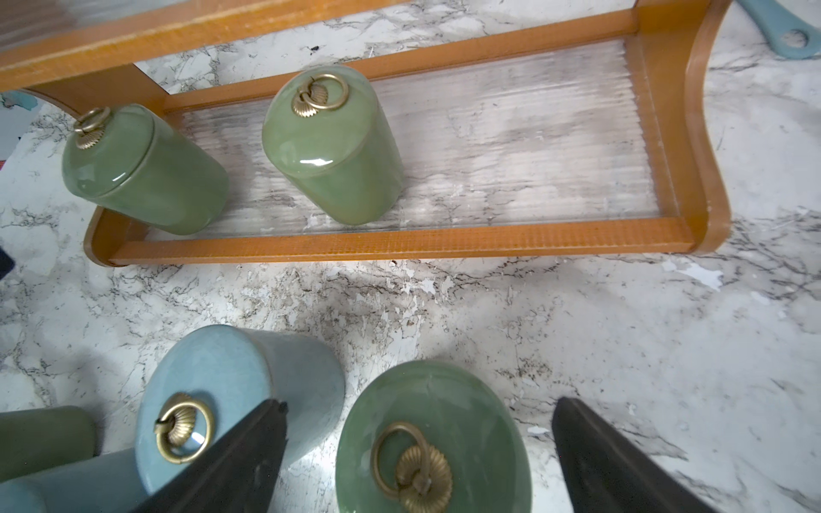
Input: Does the TCP fall short of the blue canister at (229, 367) after 8 centimeters along its heading? Return a boolean.
Output: false
Input: Test item: indicate whether the blue canister at (229, 367) is located left or right of the gripper. Tell me briefly.
Output: From what I can see, left.
